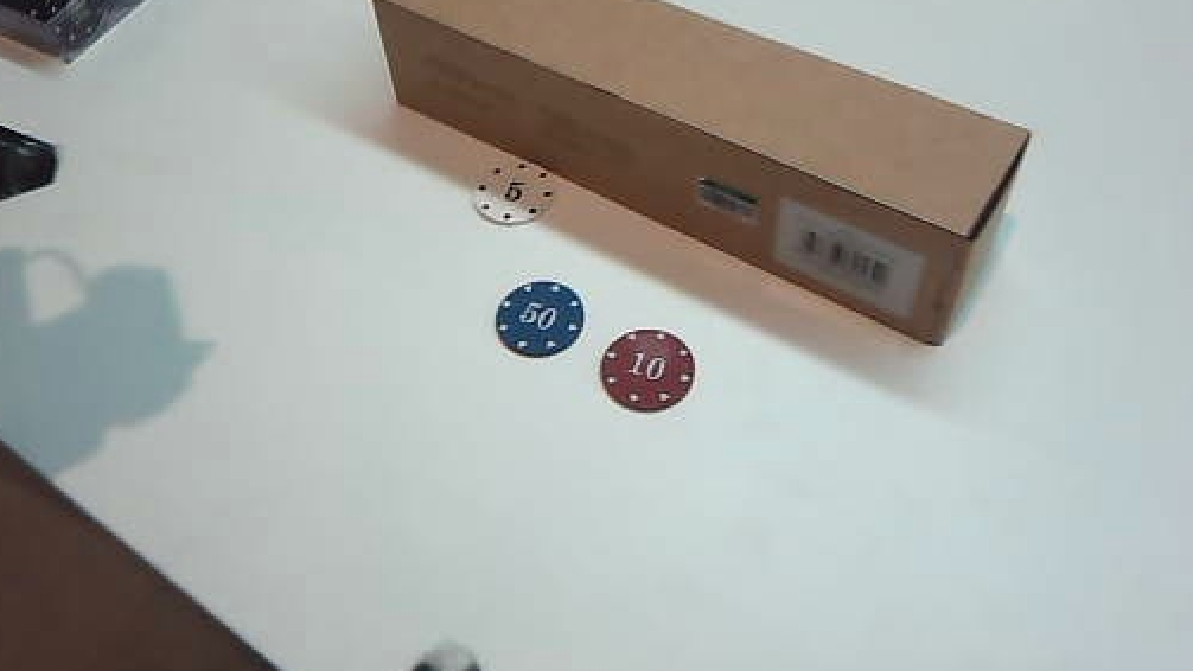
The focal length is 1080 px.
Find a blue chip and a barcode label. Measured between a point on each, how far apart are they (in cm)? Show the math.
Blue chip: at (541, 316), depth ≈ 46.4 cm
Barcode label: at (821, 245), depth ≈ 43.7 cm
Difference in the image plane ≈ 11.8 cm
Depth difference = 46.4 - 43.7 = 2.7 cm
Distance = √(difference in the image plane² + depth difference²) = √(11.8² + 2.7²) = 12.1 cm
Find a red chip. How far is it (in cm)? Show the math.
Pixel: (646, 363)
Edge pixels: (601, 371), (693, 371)
Size in pixels = 693 - 601 = 92 px
Real size ≈ 3.8 cm
Distance from the camera = focal length · real size / size in pixels = 1080 · 3.8 / 92 = 44.6 cm
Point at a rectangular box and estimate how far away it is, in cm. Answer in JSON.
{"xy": [847, 181], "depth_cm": 41.0}
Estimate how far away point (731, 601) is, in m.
0.381
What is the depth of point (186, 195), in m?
0.532
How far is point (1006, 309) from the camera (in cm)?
44.6
